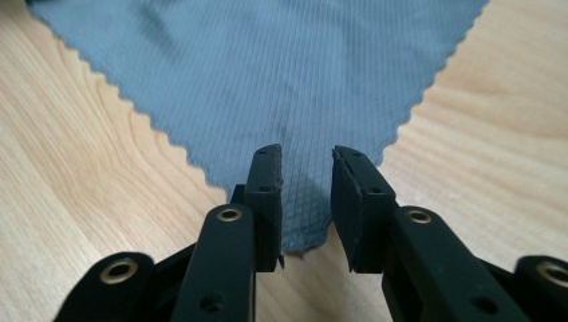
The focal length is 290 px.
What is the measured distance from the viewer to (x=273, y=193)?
0.072 meters

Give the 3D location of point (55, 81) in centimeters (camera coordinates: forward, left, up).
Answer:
(14.9, 11.8, 4.1)

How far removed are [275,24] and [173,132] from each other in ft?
0.281

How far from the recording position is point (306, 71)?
147mm

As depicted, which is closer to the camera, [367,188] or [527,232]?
[367,188]

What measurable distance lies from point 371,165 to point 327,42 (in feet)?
0.328

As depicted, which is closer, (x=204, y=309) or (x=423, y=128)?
(x=204, y=309)

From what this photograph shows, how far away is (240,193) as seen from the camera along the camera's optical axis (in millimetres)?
86

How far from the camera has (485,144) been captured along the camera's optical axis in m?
0.125

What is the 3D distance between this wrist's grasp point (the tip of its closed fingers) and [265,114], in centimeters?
3.9

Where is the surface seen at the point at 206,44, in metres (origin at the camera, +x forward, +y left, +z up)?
(0.159, 0.042, 0.063)

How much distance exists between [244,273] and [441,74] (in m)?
0.142

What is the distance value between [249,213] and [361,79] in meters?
0.103

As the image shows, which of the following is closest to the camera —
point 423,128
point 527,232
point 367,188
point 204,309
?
point 204,309

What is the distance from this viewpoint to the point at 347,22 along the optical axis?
0.166 metres

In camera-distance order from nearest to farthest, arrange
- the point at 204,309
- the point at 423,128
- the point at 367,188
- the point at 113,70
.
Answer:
the point at 204,309
the point at 367,188
the point at 423,128
the point at 113,70

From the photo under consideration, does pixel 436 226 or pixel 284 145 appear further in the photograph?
pixel 284 145

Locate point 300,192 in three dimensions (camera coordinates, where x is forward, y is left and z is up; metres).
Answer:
(0.116, -0.007, -0.013)

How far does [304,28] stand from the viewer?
163mm

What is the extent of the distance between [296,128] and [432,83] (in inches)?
2.83

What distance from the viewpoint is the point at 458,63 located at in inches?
5.85

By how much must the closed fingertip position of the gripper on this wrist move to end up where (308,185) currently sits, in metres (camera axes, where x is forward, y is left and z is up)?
(0.005, -0.001, -0.004)

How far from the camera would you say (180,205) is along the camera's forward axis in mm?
115

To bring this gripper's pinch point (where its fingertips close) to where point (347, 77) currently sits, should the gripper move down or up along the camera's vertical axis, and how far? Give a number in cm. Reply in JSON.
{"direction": "up", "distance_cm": 4.8}

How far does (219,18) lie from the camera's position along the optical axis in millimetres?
170

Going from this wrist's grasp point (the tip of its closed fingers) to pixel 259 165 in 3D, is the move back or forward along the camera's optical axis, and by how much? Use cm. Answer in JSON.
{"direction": "back", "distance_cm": 2.9}

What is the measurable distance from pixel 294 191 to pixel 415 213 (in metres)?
0.055
